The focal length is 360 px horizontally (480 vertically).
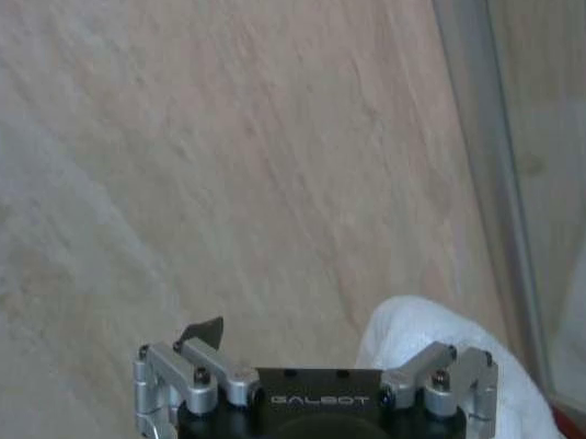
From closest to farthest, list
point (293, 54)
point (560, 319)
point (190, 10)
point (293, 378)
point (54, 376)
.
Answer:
1. point (293, 378)
2. point (54, 376)
3. point (190, 10)
4. point (293, 54)
5. point (560, 319)

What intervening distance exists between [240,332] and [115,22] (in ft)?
0.55

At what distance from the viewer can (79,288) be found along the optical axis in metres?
0.19

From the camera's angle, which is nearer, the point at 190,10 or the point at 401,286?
the point at 190,10

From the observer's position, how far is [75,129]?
0.600 ft

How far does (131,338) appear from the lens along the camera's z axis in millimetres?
211

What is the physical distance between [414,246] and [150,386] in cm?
29.9

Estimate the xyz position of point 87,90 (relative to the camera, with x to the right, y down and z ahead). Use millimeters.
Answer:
(-109, -51, 185)

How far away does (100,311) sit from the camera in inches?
7.82

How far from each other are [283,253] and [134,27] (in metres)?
0.15

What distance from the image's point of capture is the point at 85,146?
0.613 feet

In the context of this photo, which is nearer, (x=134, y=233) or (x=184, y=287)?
(x=134, y=233)

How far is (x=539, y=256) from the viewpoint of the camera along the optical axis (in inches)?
18.31

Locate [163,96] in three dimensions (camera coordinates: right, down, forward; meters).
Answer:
(-0.077, -0.055, 0.209)

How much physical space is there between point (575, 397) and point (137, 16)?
693 millimetres

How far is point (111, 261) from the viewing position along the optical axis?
0.655ft

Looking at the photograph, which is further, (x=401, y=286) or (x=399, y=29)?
(x=401, y=286)

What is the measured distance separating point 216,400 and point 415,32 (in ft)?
1.08

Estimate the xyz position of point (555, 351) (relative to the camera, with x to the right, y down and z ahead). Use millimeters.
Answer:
(384, 145, 525)

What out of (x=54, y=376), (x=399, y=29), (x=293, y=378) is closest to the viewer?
(x=293, y=378)

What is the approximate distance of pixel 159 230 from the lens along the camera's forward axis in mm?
215

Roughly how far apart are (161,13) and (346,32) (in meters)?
0.15

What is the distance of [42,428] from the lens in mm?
187
